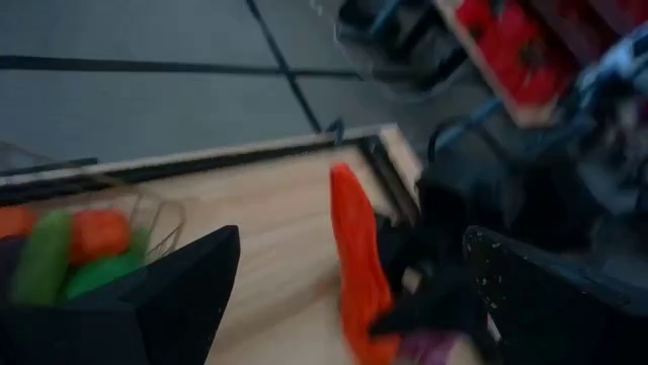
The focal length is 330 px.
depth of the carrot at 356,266 20 cm
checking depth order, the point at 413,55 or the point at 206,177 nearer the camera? the point at 206,177
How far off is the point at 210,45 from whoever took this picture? 188 cm
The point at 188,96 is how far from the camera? 163 cm
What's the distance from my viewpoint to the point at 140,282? 7 cm
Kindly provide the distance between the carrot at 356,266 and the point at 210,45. 201 cm
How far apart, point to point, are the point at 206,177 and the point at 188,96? 125 cm
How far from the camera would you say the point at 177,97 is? 159 cm
